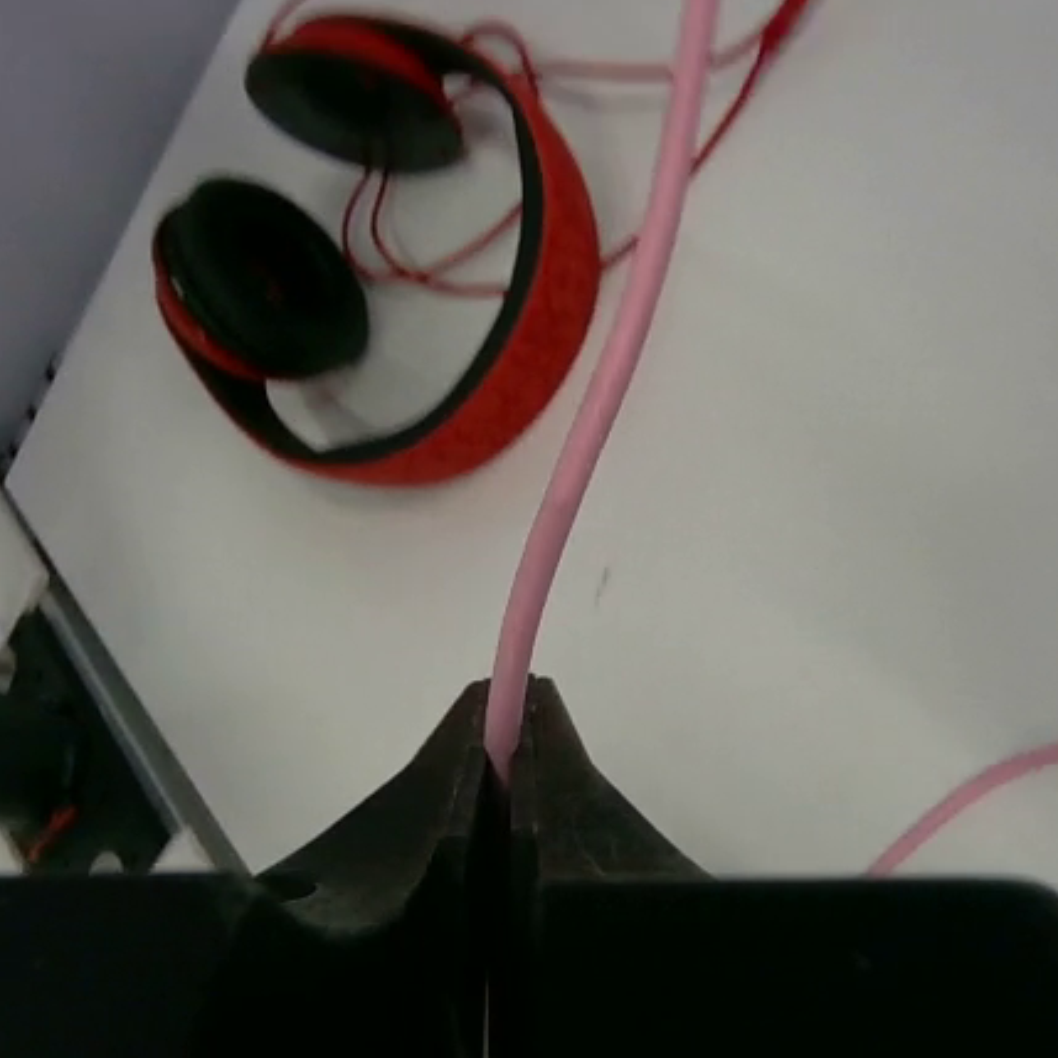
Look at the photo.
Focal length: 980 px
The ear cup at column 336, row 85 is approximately 80 mm in width.
